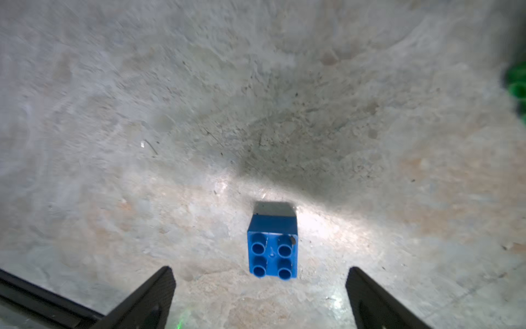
Operator: What does the small square blue studded brick measure across?
Robot: 3.0 cm
Operator: Depth estimate for the small square blue studded brick, please.
Robot: 11.5 cm
Operator: please estimate depth for the grey stone-patterned table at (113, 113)
Robot: 12.7 cm
